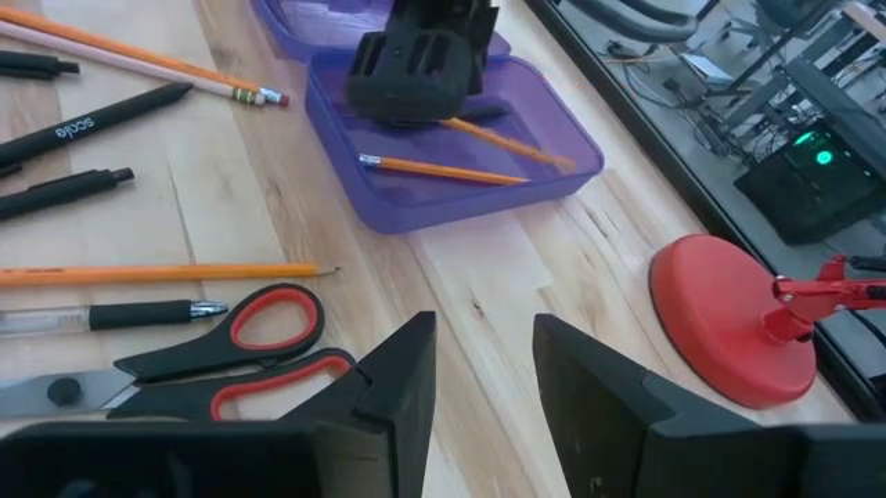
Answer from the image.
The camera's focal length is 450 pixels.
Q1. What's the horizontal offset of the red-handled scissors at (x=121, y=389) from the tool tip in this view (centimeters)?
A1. Something like 14.6 cm to the left.

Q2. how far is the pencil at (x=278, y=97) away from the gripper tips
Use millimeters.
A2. Estimated at 269 mm.

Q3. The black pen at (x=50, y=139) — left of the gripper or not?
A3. Yes.

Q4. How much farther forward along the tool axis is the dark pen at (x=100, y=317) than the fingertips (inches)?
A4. 3.0 in forward.

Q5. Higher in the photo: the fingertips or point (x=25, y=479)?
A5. In the photo, the fingertips appear higher than point (x=25, y=479).

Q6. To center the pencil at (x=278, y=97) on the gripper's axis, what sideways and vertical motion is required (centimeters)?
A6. The sideways and vertical offset from the gripper's axis to the pencil at (x=278, y=97) is 12.7 cm to the left and 4.7 cm up.

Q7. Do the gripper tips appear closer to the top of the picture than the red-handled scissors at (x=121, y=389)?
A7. Yes.

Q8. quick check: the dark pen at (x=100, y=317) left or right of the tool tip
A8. From what I can see, left.

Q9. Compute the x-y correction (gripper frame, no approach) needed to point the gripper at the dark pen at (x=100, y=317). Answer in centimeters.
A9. It's 16.2 cm to the left and 3.9 cm down in the gripper's frame.

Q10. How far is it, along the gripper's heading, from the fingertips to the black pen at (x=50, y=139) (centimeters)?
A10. 13.9 cm or so.

